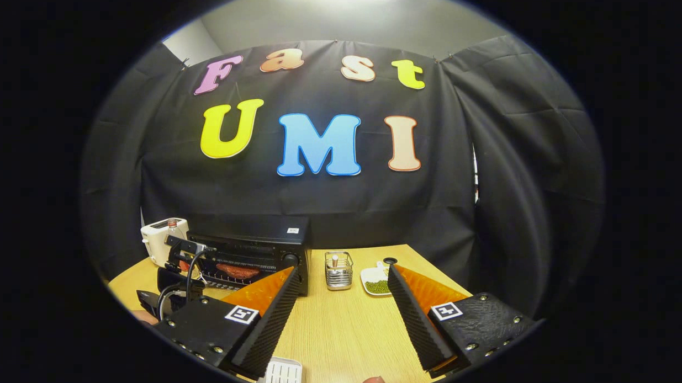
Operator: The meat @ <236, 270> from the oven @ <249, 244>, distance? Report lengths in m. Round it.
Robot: 0.11
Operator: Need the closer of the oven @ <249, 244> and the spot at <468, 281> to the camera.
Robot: oven @ <249, 244>
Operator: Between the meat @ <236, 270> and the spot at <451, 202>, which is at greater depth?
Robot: spot at <451, 202>
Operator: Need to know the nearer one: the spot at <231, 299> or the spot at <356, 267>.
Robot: spot at <231, 299>
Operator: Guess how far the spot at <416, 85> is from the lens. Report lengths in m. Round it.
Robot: 0.73
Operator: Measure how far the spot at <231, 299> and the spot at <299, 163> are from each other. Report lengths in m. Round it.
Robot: 0.64
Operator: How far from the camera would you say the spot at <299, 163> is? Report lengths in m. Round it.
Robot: 0.68
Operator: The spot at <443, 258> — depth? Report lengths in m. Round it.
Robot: 0.71
